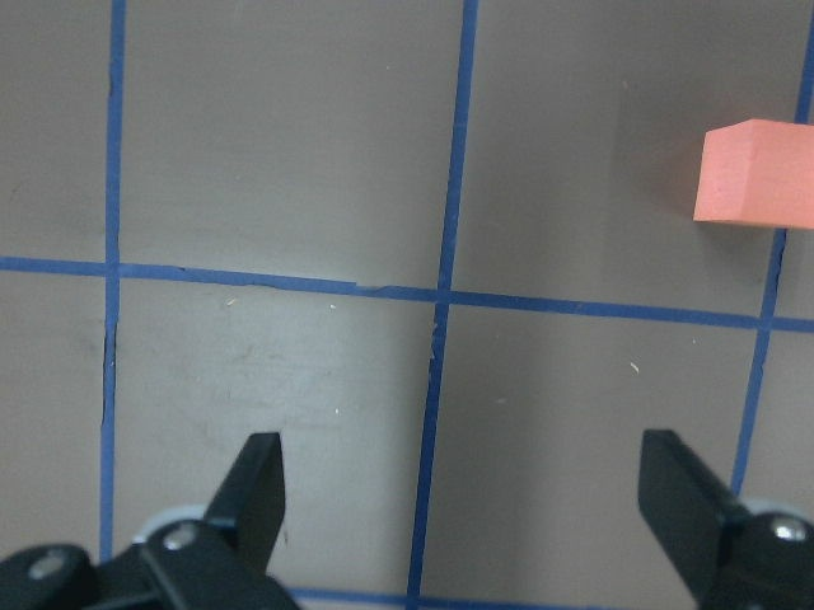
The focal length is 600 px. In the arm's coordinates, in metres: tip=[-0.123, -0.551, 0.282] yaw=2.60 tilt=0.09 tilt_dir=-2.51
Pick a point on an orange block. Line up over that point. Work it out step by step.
Orange block: pixel (756, 181)
Where the gripper would land: (428, 309)
Offset right in the image ~ 0.203 m
Offset up in the image ~ 0.085 m
Image right, in the arm's axes = (cos(yaw), sin(yaw)) = (cos(2.60), sin(2.60)) = (-0.857, 0.516)
Image up, in the arm's axes = (-sin(yaw), cos(yaw)) = (-0.516, -0.857)
Move = offset right * image right + offset up * image up = 0.203 * (-0.857, 0.516) + 0.085 * (-0.516, -0.857) = (-0.218, 0.032) m
Target = tip + move = (-0.123, -0.551) + (-0.218, 0.032) = (-0.341, -0.519) m
Distance to move = sqrt((-0.218)**2 + 0.032**2) = 0.220 m
Already lined up (within 0.02 m)? 0.220 >= 0.02, so no
